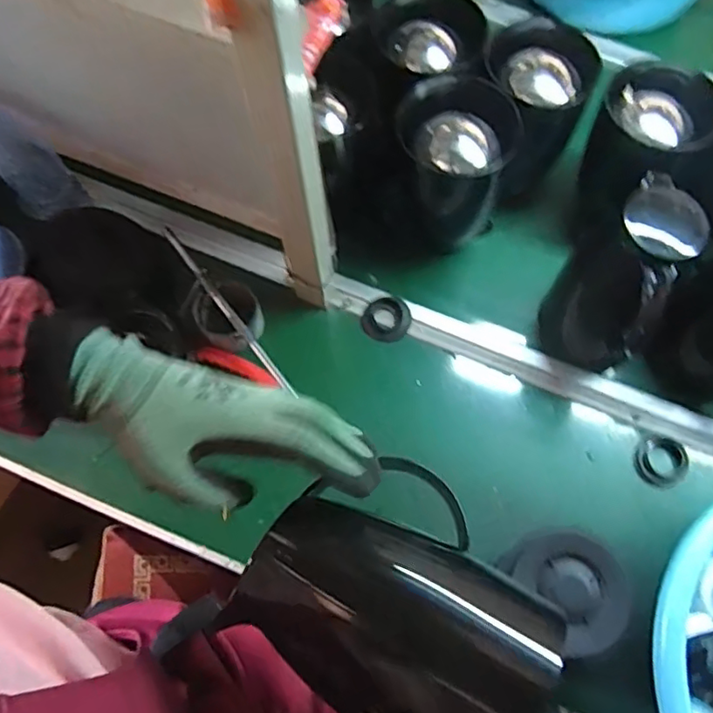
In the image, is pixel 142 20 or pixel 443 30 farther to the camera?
pixel 443 30

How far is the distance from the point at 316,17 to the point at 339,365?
0.38 m

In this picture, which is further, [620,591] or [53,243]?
[53,243]

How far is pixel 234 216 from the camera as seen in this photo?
73.3 centimetres

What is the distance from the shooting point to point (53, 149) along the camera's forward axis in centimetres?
77.8

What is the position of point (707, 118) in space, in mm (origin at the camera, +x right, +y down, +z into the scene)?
(389, -262, 642)

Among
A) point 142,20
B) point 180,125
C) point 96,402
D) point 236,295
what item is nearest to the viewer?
point 96,402

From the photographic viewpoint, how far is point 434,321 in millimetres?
749

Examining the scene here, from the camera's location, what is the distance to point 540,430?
69.4 centimetres

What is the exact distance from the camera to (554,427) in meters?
0.69

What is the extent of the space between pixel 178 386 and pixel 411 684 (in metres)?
0.23

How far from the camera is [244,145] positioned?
62.3 cm

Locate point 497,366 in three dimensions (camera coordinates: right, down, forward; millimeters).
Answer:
(179, 15, 730)

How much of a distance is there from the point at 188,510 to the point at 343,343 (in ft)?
0.88

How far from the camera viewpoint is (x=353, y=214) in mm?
784

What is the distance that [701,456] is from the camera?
655 millimetres

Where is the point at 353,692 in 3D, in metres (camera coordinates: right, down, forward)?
(-0.002, 0.214, 0.359)

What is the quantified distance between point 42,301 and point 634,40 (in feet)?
3.19

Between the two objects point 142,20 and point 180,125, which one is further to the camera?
point 180,125

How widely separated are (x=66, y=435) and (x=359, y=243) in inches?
16.97

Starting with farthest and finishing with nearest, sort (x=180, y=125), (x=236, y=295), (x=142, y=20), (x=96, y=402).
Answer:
(x=236, y=295)
(x=180, y=125)
(x=142, y=20)
(x=96, y=402)

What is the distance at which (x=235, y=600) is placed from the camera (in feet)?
1.26

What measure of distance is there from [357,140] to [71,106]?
326 millimetres
